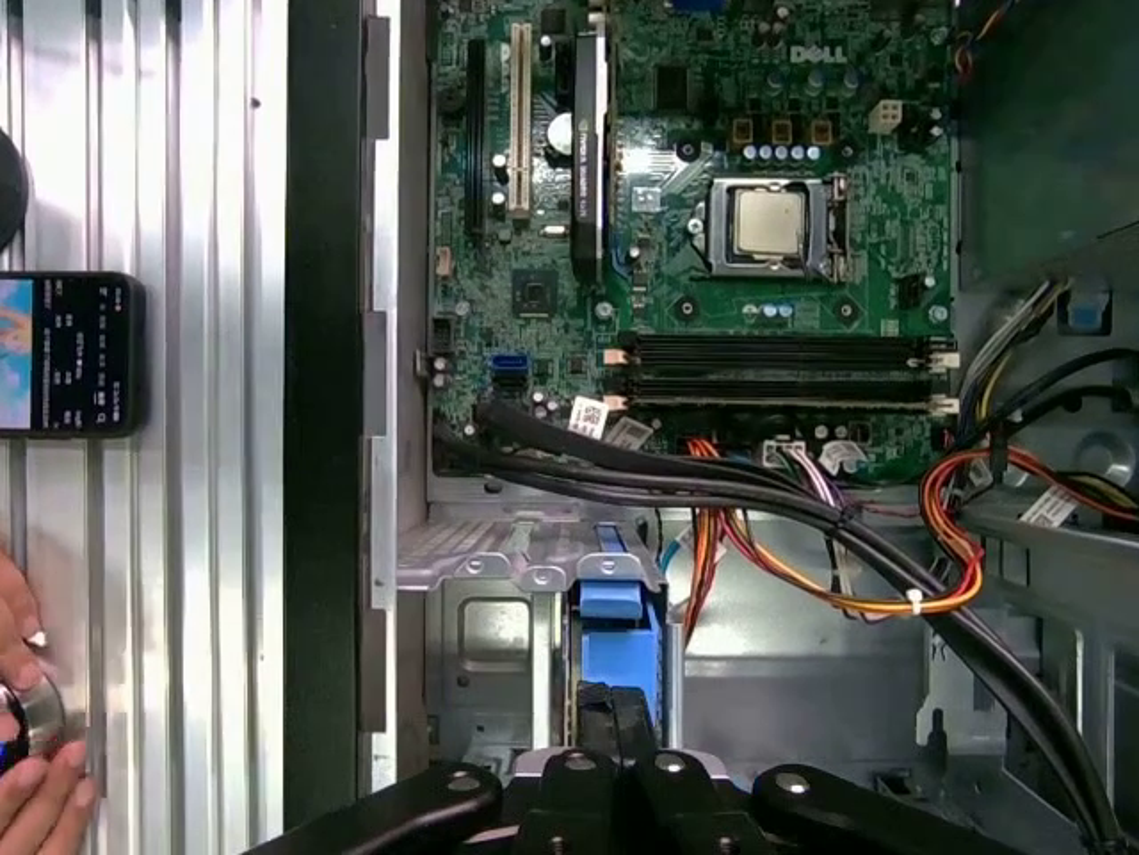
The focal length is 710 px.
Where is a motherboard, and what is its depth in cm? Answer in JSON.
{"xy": [694, 223], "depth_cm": 32.7}
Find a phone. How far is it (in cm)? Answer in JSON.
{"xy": [73, 328], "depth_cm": 33.4}
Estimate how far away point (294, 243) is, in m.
0.173
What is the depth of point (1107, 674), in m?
0.231
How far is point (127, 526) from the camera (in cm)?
34.9
